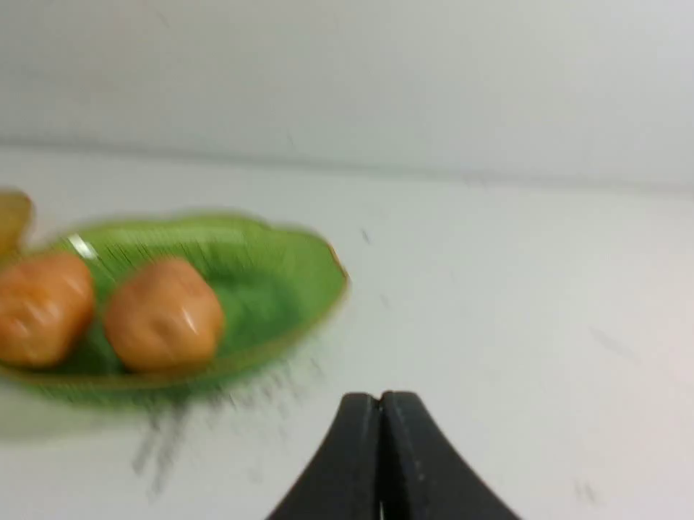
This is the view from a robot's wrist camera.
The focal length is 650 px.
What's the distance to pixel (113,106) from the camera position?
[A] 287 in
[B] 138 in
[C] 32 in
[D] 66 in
[C]
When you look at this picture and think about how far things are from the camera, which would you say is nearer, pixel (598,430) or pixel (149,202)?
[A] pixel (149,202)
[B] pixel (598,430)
[B]
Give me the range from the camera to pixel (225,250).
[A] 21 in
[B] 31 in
[A]
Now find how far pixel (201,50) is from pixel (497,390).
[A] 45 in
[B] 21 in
[B]
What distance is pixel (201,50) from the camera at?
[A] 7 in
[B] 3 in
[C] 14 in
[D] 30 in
[D]
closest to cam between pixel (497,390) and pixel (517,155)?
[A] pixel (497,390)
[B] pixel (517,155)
[A]
